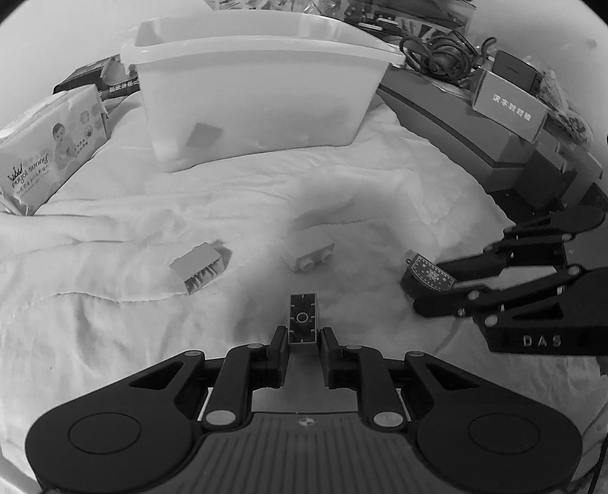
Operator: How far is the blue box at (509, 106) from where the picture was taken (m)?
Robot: Close to 0.237 meters.
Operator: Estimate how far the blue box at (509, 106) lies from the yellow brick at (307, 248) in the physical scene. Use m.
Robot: Around 0.320 meters, point to point.
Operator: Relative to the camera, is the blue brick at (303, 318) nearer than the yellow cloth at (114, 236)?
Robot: yes
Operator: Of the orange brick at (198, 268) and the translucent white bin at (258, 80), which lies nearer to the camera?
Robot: That would be the orange brick.
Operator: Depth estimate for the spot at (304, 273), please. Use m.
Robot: Depth: 0.193 meters.
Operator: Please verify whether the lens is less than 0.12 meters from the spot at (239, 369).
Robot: yes
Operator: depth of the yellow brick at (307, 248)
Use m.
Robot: 0.187 meters from the camera.
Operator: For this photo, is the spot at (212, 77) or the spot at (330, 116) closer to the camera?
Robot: The closer one is the spot at (212, 77).
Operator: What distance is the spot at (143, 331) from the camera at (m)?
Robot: Roughly 0.149 meters.
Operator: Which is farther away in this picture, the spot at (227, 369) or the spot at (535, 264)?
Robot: The spot at (535, 264) lies farther out.
